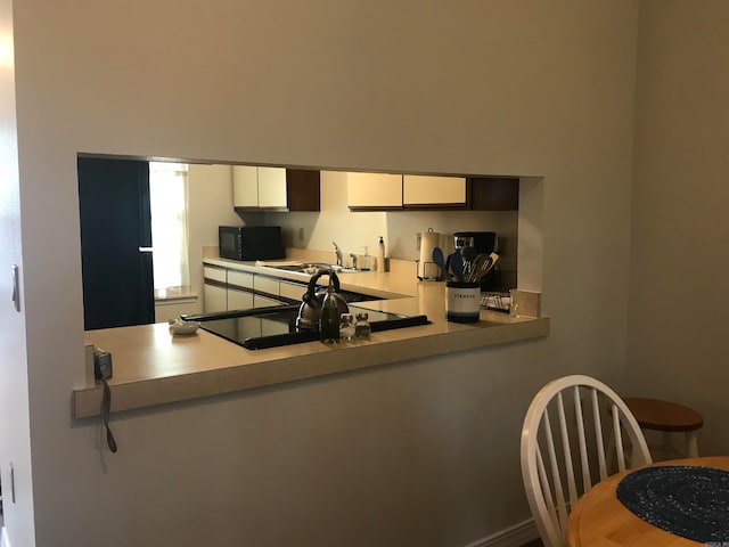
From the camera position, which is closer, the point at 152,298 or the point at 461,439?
the point at 461,439

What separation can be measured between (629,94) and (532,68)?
0.69 metres

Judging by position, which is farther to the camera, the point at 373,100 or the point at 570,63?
the point at 570,63

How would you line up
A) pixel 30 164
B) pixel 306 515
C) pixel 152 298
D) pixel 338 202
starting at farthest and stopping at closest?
pixel 338 202
pixel 152 298
pixel 306 515
pixel 30 164

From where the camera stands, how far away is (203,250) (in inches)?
233

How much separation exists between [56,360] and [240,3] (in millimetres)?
1056

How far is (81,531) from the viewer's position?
5.10ft

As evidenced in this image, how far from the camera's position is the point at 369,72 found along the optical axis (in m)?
1.96

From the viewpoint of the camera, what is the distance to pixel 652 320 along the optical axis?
9.41 feet

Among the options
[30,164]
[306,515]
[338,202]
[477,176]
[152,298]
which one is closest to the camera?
[30,164]

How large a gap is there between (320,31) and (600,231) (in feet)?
5.31

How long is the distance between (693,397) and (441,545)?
4.43ft

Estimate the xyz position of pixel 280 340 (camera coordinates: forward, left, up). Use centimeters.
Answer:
(198, 27, -22)

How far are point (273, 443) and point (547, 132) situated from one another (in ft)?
5.34

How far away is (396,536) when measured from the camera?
218 cm

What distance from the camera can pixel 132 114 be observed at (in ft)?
5.03

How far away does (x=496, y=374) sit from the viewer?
8.04 ft

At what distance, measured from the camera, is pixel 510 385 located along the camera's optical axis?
8.21 feet

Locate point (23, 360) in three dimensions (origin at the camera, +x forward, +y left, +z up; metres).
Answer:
(1.55, 0.86, -0.22)

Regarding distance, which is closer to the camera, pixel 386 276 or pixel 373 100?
pixel 373 100

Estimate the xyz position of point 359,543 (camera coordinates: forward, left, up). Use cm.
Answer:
(208, 2, -92)

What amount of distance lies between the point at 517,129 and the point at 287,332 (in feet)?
3.90

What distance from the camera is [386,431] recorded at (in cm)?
212
